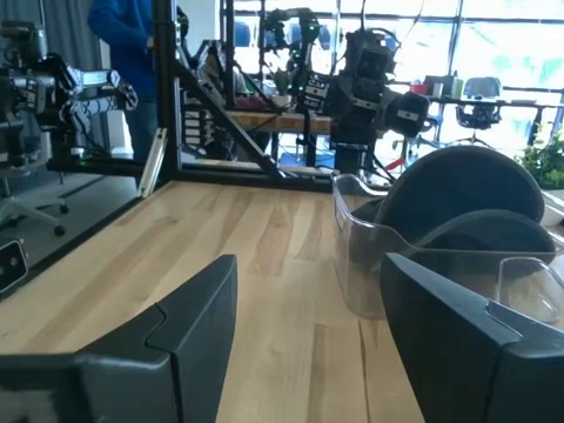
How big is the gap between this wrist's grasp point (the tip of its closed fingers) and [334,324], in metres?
0.291

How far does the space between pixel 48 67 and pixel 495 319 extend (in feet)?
2.912

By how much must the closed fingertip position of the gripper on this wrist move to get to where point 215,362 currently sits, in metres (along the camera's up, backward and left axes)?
(-0.013, 0.029, 0.024)

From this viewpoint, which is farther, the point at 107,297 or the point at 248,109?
the point at 248,109

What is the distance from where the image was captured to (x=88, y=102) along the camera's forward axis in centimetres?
84.1

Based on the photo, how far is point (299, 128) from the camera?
1697mm

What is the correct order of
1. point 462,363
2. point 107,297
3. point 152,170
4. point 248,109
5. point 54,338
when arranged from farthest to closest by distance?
point 248,109 → point 152,170 → point 107,297 → point 54,338 → point 462,363

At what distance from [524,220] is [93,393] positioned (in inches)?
14.52

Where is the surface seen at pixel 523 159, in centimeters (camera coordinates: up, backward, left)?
(8.6, -62.5, -39.5)

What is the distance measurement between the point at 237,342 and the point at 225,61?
1752 millimetres

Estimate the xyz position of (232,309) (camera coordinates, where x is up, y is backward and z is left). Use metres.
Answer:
(-0.024, -0.094, 0.012)

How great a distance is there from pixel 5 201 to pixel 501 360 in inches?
112.00

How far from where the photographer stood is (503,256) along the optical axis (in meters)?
0.315

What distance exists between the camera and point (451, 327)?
0.074 metres

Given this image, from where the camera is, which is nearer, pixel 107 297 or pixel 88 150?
pixel 107 297

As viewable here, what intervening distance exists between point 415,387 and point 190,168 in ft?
2.538

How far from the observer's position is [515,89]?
3825 mm

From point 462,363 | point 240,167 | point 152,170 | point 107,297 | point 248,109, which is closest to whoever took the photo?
point 462,363

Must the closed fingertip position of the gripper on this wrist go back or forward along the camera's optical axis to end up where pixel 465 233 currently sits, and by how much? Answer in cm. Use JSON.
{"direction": "forward", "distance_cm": 22.8}

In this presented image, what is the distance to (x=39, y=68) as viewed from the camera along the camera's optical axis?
0.735 meters

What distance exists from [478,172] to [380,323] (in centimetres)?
17.3

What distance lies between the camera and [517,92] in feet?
12.582

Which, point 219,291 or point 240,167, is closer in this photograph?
point 219,291

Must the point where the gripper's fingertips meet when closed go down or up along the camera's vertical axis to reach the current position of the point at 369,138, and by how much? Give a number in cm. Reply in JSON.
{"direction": "up", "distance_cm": 15.2}

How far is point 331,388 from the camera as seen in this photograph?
1.007ft

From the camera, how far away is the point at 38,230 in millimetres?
2250

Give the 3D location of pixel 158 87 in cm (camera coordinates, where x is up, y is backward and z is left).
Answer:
(23.4, -72.2, 23.5)
